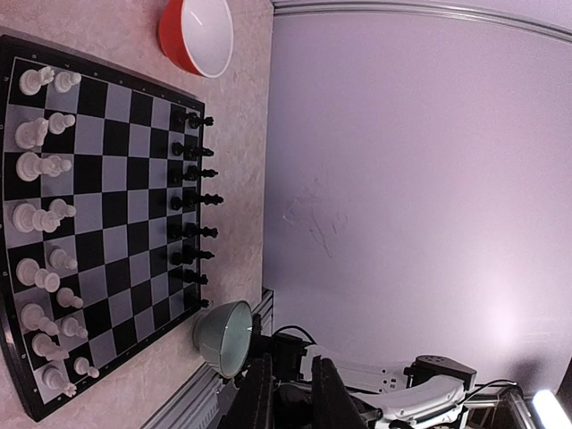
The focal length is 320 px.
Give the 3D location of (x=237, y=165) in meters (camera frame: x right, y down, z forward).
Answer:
(-0.088, -0.087, 0.547)

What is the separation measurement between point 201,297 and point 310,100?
515 millimetres

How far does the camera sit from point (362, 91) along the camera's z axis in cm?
69.0

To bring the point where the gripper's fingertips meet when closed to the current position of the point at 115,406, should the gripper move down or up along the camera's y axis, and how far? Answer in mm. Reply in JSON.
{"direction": "down", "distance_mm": 157}

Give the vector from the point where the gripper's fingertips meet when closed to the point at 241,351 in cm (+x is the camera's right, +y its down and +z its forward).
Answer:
(-7.4, 17.0, 38.1)

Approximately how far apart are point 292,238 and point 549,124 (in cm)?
72.3

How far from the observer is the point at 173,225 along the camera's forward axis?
0.349 meters

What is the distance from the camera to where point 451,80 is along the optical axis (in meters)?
0.628

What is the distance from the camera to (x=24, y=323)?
15.7 centimetres

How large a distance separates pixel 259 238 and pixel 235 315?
0.246m

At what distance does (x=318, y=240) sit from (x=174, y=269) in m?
0.460

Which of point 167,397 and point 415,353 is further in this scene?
point 415,353

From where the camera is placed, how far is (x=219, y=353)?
38.6 cm

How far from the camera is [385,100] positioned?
678 millimetres

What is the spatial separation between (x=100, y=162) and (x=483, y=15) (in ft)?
2.757

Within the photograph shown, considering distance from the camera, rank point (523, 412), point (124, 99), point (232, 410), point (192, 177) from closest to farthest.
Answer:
point (232, 410) → point (124, 99) → point (192, 177) → point (523, 412)

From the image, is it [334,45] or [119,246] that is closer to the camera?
[119,246]

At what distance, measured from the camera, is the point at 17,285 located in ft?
0.514

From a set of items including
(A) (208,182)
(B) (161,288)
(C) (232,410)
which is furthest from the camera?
(A) (208,182)

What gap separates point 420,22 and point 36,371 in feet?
2.974

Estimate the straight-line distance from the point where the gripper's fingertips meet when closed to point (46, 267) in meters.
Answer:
0.200

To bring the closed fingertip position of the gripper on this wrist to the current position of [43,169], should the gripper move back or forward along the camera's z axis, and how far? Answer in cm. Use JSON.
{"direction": "forward", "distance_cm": 6.1}

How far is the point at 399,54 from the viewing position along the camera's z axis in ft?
2.143

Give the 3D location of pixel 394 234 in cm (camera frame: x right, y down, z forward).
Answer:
(25.2, 4.5, 71.2)

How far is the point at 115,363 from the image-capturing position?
25.4cm

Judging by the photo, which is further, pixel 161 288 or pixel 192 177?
pixel 192 177

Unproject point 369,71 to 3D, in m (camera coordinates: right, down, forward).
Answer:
(0.195, -0.341, 0.679)
